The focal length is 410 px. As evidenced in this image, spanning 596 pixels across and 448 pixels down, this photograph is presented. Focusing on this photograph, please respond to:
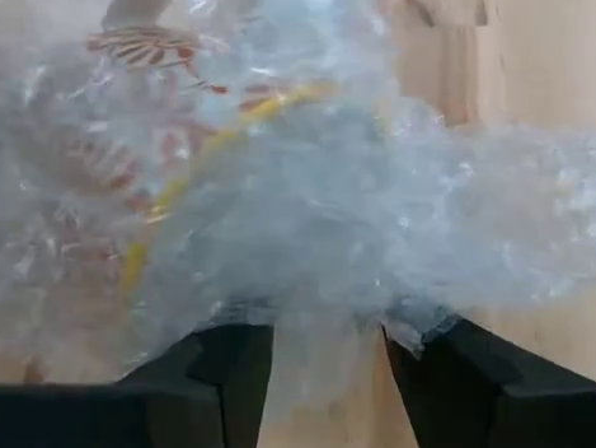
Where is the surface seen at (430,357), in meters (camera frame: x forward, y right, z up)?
(0.076, 0.024, -0.025)

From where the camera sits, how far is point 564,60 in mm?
177

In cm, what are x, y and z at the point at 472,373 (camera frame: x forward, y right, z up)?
(6.3, 2.7, -2.3)

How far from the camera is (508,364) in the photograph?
2.49 inches

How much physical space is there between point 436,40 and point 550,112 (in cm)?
5.9

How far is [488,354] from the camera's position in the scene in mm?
66

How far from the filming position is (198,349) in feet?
0.22

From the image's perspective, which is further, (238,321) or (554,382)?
(238,321)

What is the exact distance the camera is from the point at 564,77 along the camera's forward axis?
0.575ft

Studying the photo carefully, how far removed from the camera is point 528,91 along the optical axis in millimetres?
176

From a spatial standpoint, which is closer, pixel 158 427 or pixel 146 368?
pixel 158 427

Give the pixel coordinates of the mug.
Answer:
(156, 135)

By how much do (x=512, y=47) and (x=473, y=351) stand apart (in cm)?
16.7

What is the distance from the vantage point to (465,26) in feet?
0.62

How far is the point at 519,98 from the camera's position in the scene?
176 mm

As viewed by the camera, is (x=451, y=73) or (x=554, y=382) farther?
(x=451, y=73)

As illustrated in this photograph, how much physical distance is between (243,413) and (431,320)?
3.9 centimetres
